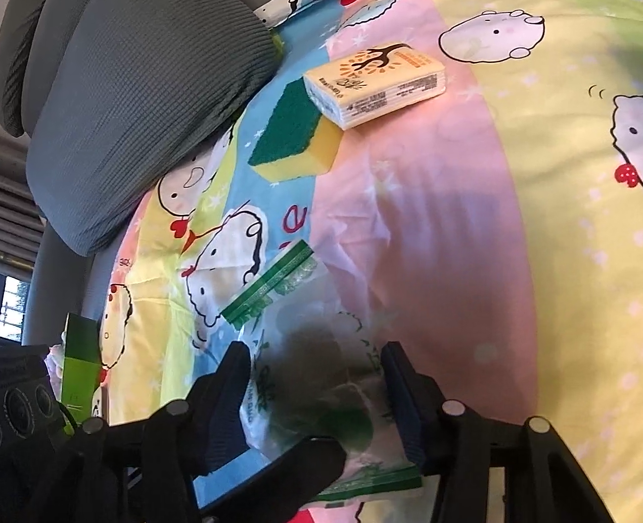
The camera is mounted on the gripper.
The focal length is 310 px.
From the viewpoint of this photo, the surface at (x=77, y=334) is 40.7 centimetres away.
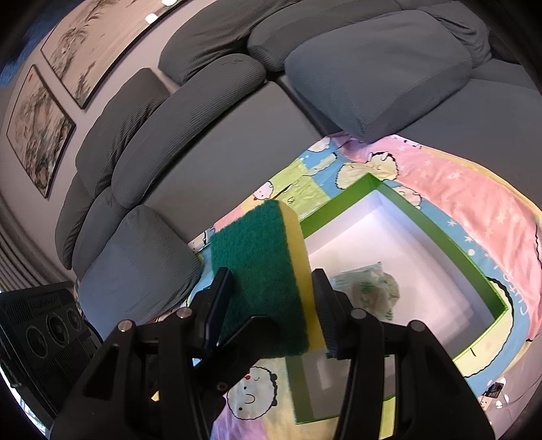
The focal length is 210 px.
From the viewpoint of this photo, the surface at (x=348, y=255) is 30.2 centimetres away.
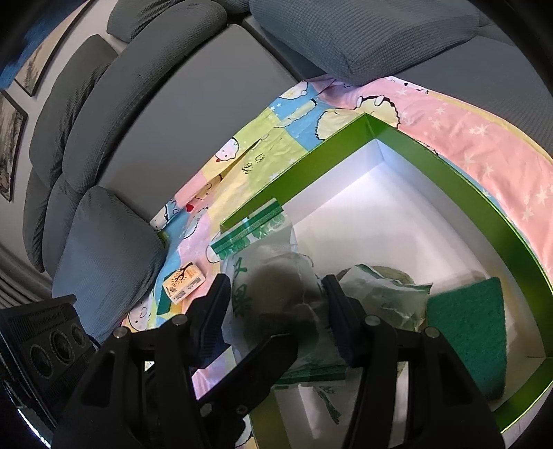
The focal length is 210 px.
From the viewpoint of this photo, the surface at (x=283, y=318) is 9.2 centimetres away.
